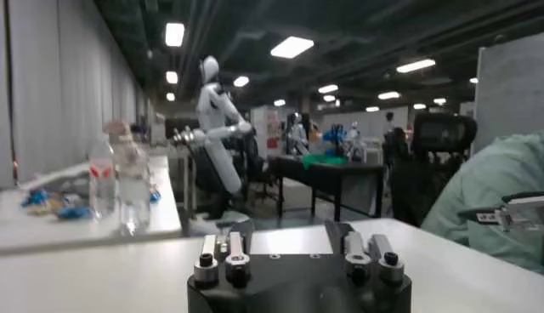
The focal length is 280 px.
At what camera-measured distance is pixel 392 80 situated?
6.156 m

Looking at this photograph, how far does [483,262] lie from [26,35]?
3.716 metres

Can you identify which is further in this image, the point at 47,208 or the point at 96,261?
the point at 47,208

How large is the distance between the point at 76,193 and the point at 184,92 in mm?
6188

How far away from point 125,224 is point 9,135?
101.17 inches

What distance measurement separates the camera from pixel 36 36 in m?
2.792

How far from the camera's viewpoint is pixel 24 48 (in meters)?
2.587

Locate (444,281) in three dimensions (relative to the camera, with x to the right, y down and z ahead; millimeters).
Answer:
(278, 200, 450)

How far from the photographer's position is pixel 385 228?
697 millimetres

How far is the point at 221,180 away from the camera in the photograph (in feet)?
7.346

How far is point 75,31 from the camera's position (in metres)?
3.746

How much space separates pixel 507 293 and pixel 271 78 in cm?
626.0

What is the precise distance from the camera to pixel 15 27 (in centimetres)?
247.7

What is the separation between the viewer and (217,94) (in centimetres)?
211.2

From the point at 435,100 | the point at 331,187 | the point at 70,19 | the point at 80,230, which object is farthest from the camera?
the point at 435,100

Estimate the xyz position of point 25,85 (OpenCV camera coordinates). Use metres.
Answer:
(-2.330, -0.688, 2.586)

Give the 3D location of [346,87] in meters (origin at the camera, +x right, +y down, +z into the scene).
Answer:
(1.601, -1.603, 6.220)

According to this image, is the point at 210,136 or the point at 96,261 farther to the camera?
the point at 210,136

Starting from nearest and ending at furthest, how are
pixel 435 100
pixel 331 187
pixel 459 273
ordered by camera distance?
pixel 459 273 → pixel 331 187 → pixel 435 100

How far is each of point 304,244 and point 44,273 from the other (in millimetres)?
463

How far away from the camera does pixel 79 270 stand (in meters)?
0.462

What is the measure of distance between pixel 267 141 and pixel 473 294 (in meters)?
4.757

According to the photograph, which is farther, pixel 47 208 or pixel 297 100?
pixel 297 100
